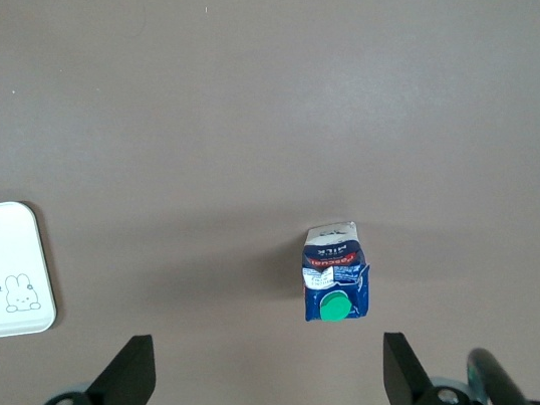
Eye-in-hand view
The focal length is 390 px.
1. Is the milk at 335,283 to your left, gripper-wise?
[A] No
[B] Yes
A
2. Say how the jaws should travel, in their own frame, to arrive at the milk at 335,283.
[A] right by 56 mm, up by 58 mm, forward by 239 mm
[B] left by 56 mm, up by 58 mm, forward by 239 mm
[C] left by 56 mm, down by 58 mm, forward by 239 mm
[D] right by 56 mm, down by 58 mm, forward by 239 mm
D
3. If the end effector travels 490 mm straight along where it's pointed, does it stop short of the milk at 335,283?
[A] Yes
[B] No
B
